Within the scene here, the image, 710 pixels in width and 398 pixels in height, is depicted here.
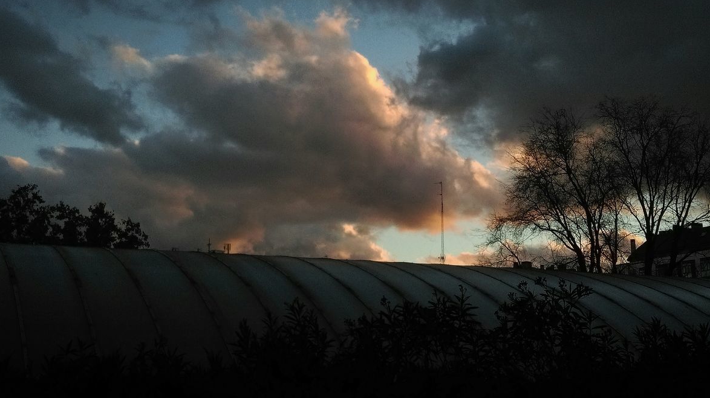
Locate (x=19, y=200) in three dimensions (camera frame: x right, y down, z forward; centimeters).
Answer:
(-2596, 14, 5081)

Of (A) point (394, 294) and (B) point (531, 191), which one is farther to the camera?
(B) point (531, 191)

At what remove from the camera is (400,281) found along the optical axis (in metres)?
19.2

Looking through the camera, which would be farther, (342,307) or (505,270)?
(505,270)

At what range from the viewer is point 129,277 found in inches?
596

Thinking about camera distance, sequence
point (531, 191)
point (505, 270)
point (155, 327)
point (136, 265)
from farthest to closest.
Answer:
point (531, 191)
point (505, 270)
point (136, 265)
point (155, 327)

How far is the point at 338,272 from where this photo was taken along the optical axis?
18.9 meters

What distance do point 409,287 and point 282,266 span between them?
368 centimetres

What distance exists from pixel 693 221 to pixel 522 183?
11.3 metres

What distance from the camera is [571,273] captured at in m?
24.8

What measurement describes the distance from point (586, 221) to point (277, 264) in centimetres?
3168

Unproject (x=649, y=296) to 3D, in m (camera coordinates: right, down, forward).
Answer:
(10.25, 3.39, 22.65)

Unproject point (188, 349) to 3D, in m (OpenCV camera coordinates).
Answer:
(-3.36, 3.05, 13.30)

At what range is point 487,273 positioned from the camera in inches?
877

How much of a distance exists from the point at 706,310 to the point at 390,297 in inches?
487

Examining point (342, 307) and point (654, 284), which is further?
point (654, 284)

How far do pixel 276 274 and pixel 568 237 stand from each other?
32.1m

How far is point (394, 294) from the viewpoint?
1796cm

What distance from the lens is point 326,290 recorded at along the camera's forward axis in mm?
17187

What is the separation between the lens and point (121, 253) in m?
17.0

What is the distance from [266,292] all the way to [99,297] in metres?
3.97

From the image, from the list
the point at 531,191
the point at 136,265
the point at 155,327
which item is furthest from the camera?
the point at 531,191

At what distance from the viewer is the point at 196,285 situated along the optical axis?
15614mm
